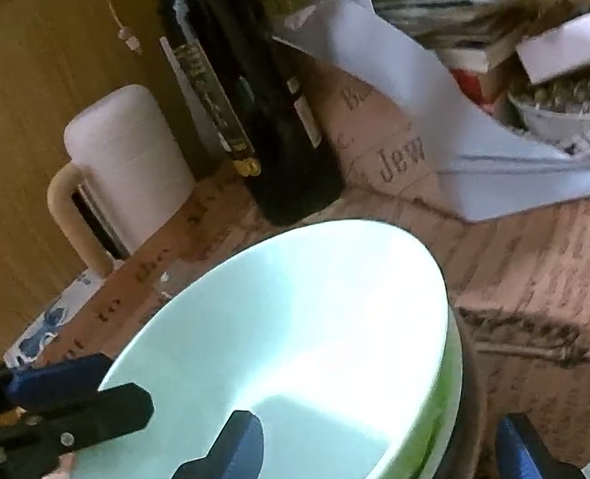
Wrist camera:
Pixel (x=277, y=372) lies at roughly 7.4 inches from the camera.
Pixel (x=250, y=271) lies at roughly 7.7 inches from the camera.
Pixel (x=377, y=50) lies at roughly 11.9 inches from the camera.
